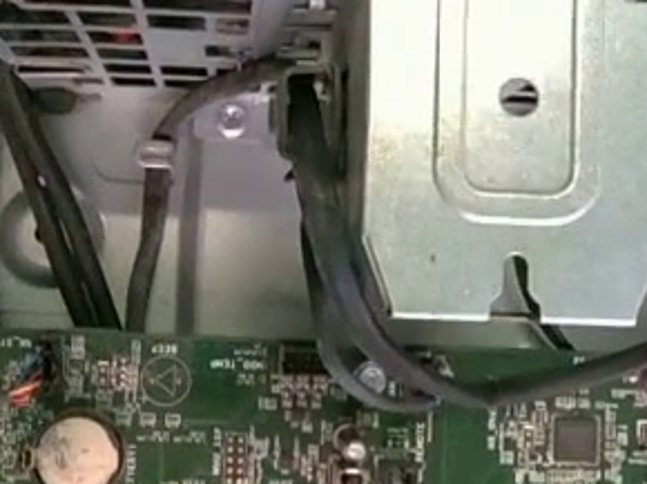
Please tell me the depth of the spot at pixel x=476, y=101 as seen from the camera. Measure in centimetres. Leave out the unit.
14.4

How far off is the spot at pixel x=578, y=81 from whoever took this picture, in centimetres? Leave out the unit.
14.6

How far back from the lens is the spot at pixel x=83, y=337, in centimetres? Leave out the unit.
21.4

